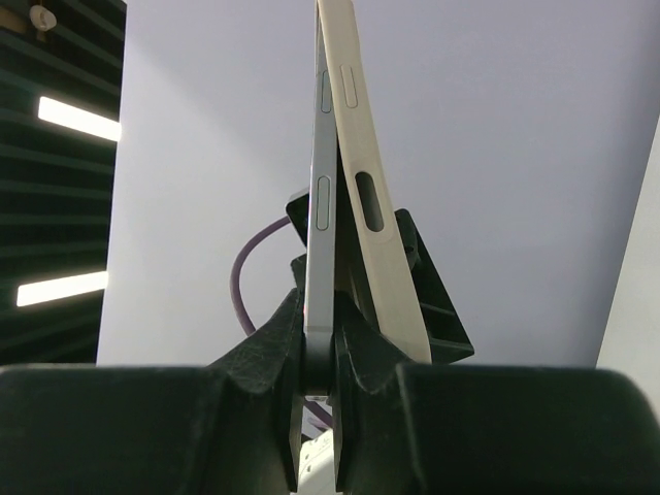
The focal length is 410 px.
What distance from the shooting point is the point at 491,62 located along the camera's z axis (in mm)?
677

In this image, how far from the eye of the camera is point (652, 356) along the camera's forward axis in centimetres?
51.7

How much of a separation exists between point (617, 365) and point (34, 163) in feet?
7.571

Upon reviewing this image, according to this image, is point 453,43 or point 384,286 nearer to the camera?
point 384,286

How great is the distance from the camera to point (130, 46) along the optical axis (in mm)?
762

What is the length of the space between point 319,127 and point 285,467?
96 millimetres

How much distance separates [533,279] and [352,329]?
68.9 cm

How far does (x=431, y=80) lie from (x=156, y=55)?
1.671 ft

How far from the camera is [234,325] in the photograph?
0.778 m

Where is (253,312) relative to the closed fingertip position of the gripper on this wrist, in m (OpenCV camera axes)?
(-0.138, 0.108, 0.618)

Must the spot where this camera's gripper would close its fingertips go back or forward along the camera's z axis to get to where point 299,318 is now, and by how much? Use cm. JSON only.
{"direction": "back", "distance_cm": 3.8}

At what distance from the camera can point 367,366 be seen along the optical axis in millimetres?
78

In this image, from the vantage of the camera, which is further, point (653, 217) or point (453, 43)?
point (453, 43)

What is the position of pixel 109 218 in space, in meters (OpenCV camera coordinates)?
(-1.251, -0.161, 2.313)

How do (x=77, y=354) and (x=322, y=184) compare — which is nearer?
(x=322, y=184)

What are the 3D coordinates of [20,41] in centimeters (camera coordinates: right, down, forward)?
(-132.7, -88.1, 173.3)

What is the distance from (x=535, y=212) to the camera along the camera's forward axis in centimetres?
68.6

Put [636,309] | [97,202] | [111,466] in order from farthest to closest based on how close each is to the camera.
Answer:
[97,202]
[636,309]
[111,466]

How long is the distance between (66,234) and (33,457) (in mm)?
2479

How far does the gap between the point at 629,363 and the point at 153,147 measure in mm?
859

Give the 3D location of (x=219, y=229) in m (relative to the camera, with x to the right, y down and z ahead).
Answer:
(-0.204, -0.031, 0.764)

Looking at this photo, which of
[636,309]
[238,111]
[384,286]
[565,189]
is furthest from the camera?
[238,111]

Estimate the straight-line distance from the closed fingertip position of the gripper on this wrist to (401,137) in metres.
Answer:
0.612

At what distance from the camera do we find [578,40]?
0.655m

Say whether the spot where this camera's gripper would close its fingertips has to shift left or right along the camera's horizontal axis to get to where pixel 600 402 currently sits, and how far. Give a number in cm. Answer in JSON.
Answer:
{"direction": "right", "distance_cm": 2.5}

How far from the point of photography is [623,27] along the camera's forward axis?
2.113 ft

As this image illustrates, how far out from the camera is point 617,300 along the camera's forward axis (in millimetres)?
617
